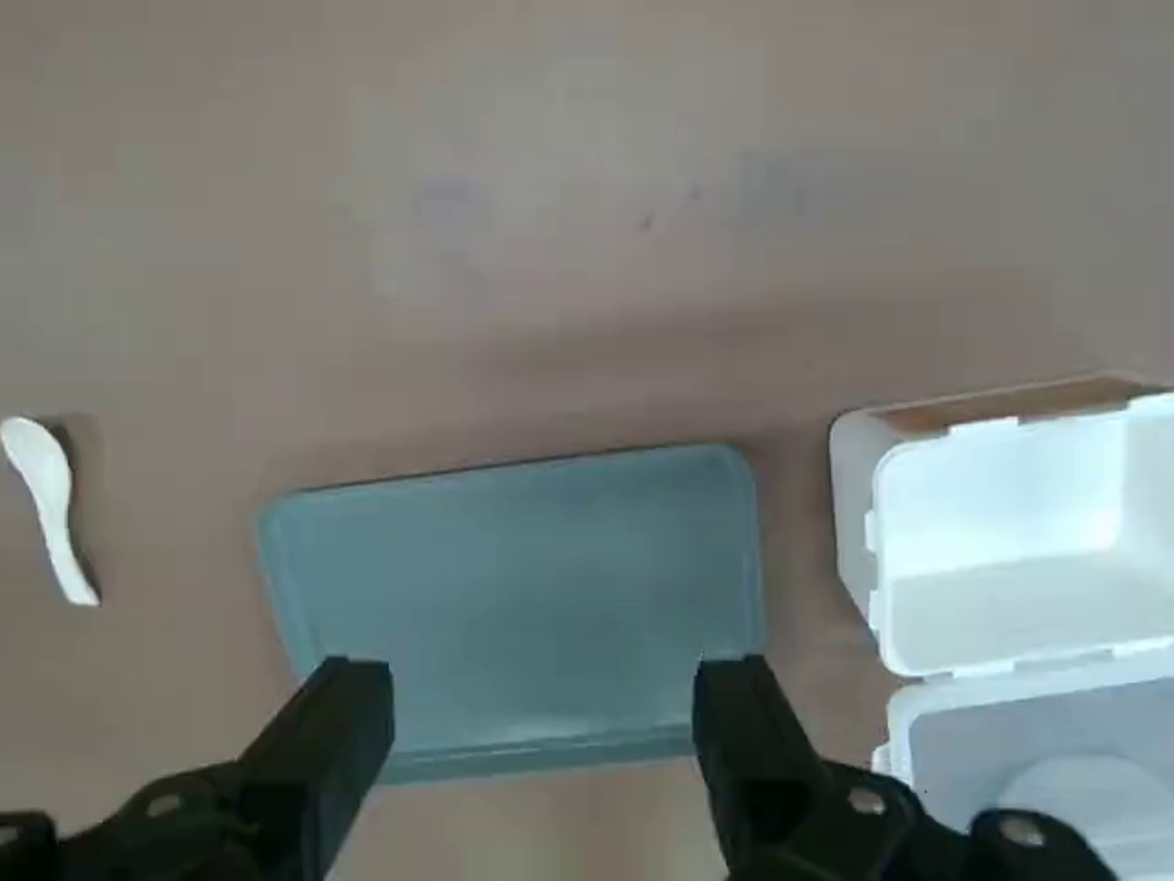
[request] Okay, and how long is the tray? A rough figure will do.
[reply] Approx. 36 centimetres.
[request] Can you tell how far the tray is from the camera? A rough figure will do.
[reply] Approx. 52 centimetres.
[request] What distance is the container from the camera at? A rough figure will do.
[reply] Approx. 51 centimetres.
